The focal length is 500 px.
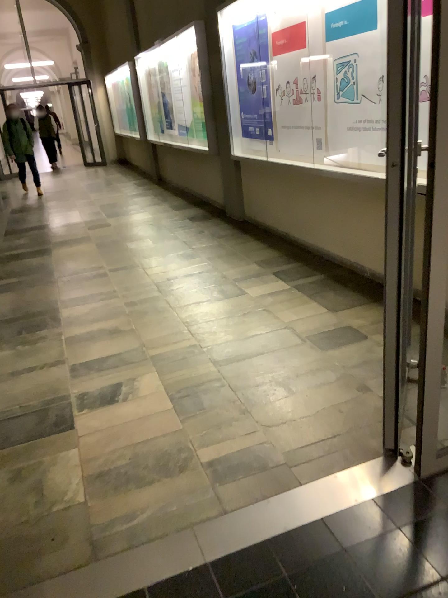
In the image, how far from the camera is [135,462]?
2.05 metres

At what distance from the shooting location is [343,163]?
3.58 metres

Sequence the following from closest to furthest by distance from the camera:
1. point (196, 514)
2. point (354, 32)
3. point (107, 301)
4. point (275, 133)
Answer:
1. point (196, 514)
2. point (354, 32)
3. point (107, 301)
4. point (275, 133)

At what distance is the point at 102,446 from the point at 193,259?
8.78ft

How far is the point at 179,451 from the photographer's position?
209 cm

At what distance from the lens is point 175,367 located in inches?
109

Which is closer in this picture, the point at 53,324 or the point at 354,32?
the point at 354,32

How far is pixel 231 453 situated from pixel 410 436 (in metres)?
0.71

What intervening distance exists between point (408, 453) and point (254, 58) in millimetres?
3879

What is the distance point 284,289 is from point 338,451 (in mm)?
1850

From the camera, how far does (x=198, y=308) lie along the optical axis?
11.6ft

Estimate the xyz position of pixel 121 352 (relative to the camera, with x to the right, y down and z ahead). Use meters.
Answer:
(-0.62, 0.37, 3.02)

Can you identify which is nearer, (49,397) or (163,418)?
(163,418)

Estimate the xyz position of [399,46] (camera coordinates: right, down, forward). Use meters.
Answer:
(0.53, -0.73, 1.48)

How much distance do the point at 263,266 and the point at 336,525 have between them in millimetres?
2829

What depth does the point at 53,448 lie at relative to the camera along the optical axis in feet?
7.21

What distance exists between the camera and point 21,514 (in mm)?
1848

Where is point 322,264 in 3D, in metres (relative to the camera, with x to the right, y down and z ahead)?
(0.84, -0.24, 4.19)

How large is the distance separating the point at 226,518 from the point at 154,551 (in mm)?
262

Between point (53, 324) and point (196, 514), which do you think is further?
point (53, 324)

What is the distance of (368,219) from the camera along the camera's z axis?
355 centimetres

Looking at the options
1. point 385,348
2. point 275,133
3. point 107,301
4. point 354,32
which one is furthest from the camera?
point 275,133

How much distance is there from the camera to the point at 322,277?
390cm
